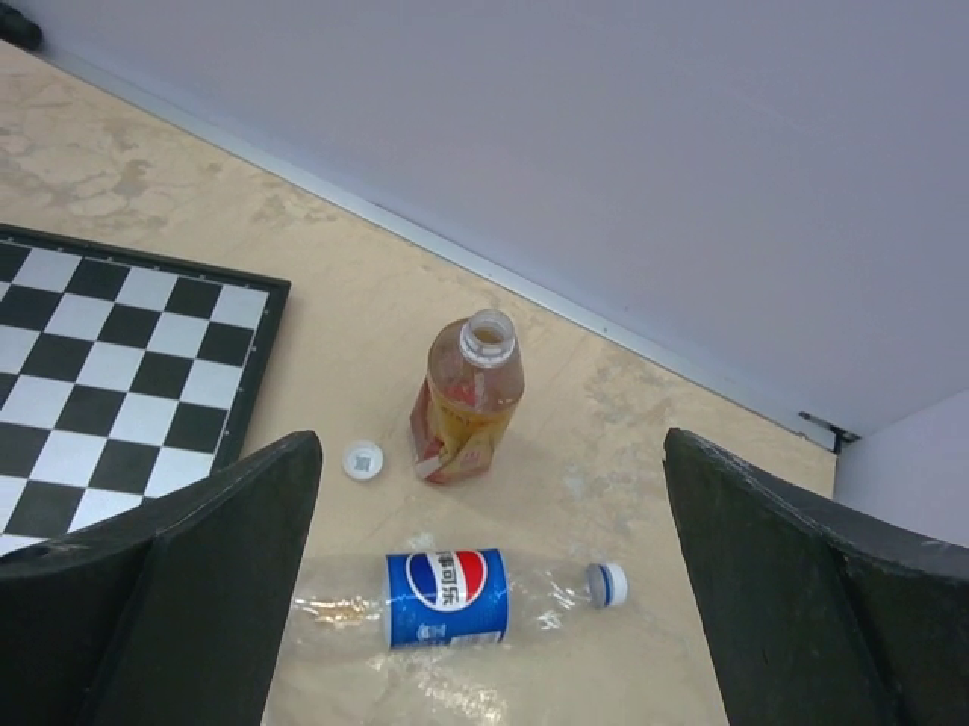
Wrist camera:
[request] If the image were flipped only top to bottom, which side of the white cap at column 607, row 578 would the bottle at column 358, row 605 be on, left or right?
[A] left [B] right
[reply] A
[request] The chessboard at column 137, row 354 would end up on which side, left or right, if the picture were turned through 180°?
[A] left [B] right
[reply] B
[request] If a finger tracing straight across the picture must touch the white cap at column 607, row 578 before the bottle at column 358, row 605, does it start from the left or right?
[A] right [B] left
[reply] A
[request] Would the chessboard at column 137, row 354 have to move rightward in the picture to reach its centre?
[A] no [B] yes
[reply] B
